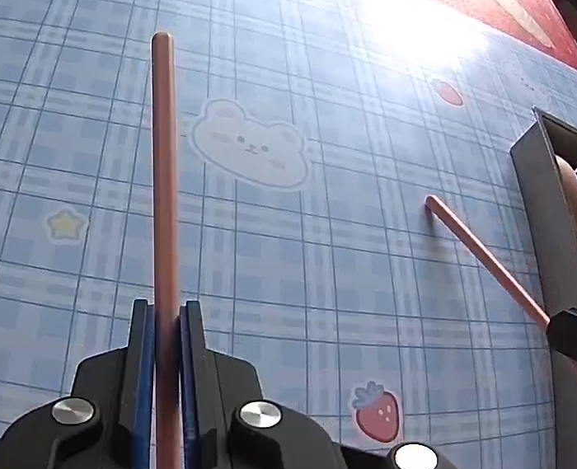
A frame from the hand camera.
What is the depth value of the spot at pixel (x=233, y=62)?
29.4 cm
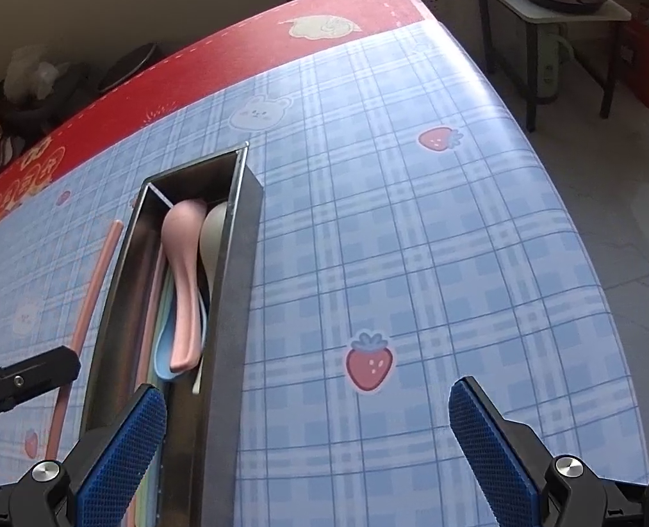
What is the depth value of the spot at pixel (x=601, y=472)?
12.6 cm
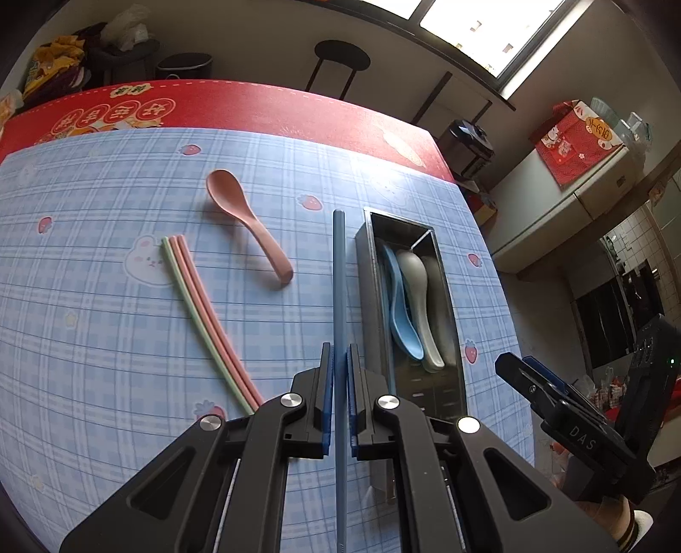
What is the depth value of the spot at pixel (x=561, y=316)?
198.7 cm
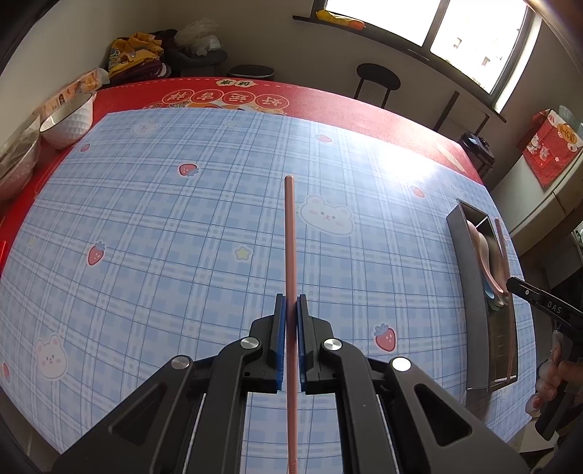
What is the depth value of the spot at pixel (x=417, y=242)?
26.6 cm
